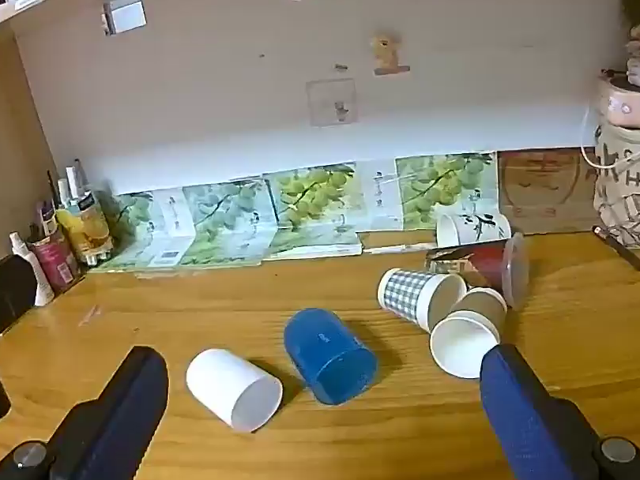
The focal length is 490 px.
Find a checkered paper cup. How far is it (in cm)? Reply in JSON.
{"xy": [412, 296], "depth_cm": 51.6}
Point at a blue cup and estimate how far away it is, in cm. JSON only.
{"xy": [338, 367], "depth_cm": 45.2}
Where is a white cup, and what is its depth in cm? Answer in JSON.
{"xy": [224, 381], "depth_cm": 44.5}
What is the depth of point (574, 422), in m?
0.08
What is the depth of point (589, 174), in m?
0.69
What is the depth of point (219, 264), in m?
0.75
